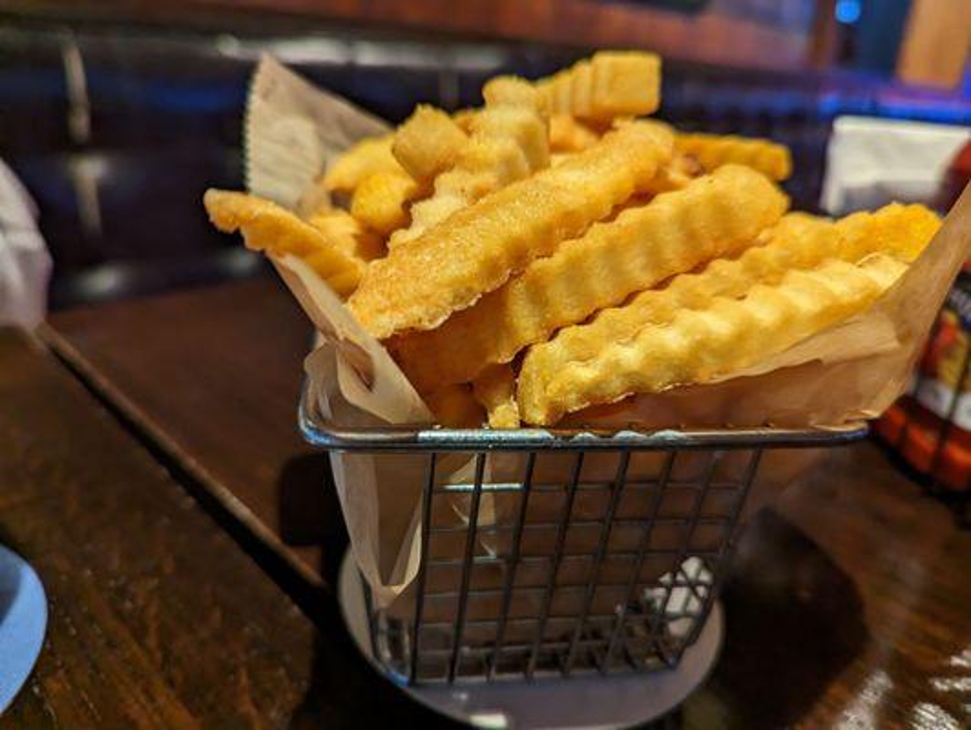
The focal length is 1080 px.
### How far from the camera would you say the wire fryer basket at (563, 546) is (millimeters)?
Estimated at 214 mm.

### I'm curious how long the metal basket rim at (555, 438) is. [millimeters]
Somewhere around 99 mm.

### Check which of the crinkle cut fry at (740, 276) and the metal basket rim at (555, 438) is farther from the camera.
That would be the crinkle cut fry.

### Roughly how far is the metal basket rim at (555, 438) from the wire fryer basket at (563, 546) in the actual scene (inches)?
Best guess: 1.3 in.

